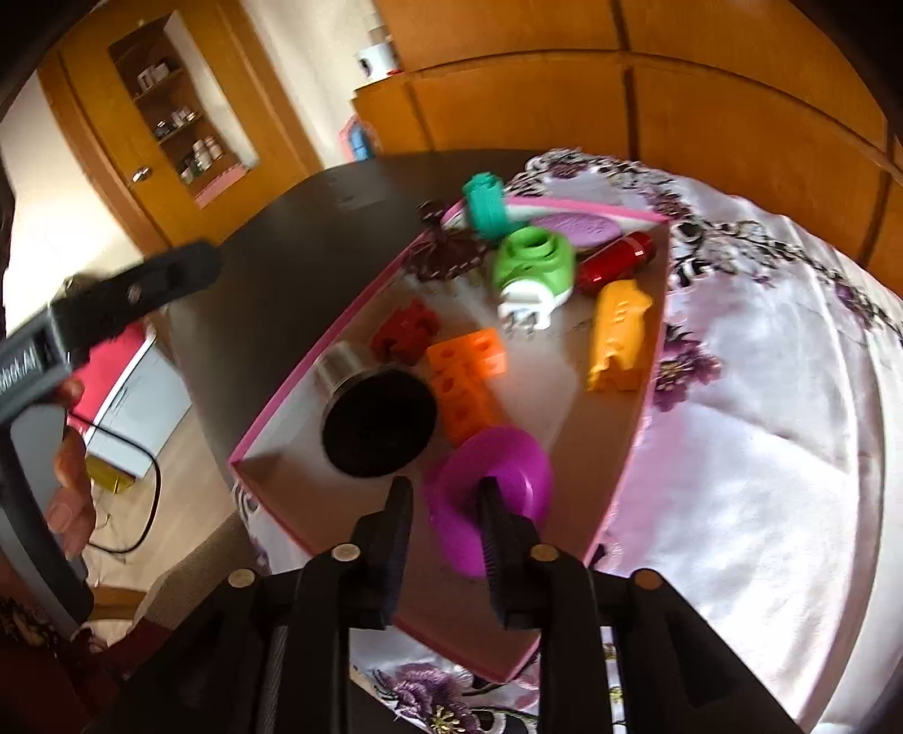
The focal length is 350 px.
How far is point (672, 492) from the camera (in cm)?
13.3
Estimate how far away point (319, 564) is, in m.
0.07
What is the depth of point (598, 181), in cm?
30.5
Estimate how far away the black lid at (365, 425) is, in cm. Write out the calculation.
Physical span ≈ 5.9 cm
Edge pixels: (321, 438), (437, 405)
Span in the image = sqrt((437 - 321)^2 + (438 - 405)^2) = 121 px
Depth = focal length * physical span / span in the image = 350 * 5.9 / 121 = 17.1 cm
